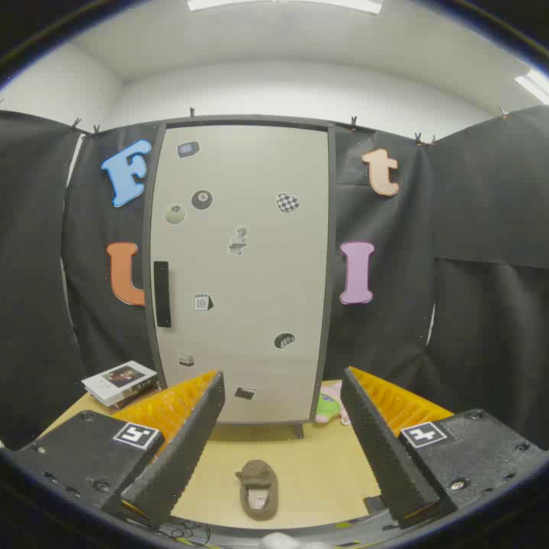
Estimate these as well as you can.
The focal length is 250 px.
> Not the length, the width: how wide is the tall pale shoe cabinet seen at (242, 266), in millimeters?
341
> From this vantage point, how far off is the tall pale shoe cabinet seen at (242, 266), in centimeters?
46.9
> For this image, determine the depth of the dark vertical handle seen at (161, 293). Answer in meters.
0.445
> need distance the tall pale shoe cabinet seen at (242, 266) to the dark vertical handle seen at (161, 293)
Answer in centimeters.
16.9
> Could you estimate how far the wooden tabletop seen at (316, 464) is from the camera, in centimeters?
48.2
